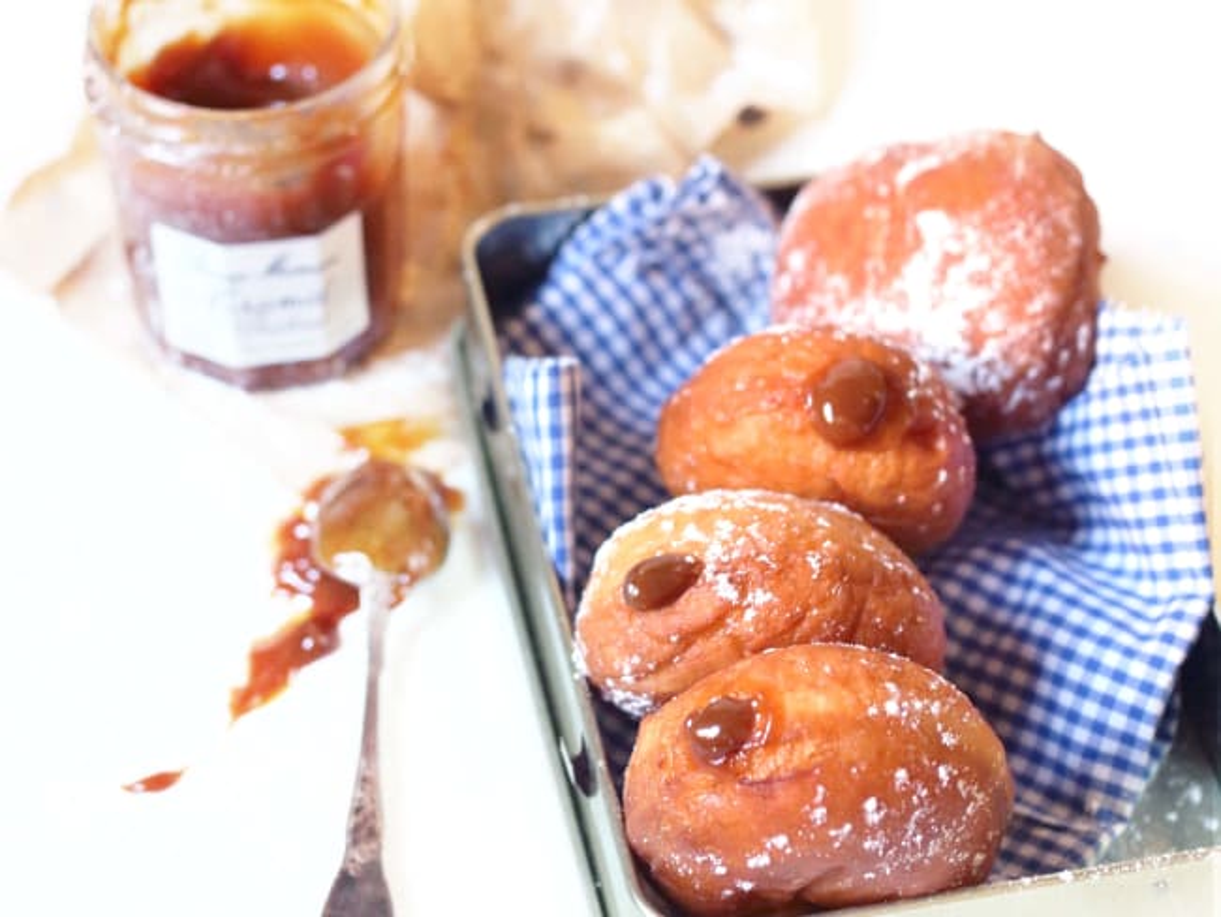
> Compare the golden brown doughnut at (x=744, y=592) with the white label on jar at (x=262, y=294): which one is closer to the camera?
the golden brown doughnut
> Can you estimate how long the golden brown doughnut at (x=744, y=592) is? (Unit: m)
roughly 0.072m
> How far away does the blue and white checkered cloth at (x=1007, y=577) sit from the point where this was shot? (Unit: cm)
roughly 57.3cm
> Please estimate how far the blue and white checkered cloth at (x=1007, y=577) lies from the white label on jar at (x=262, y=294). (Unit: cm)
roughly 19.9cm
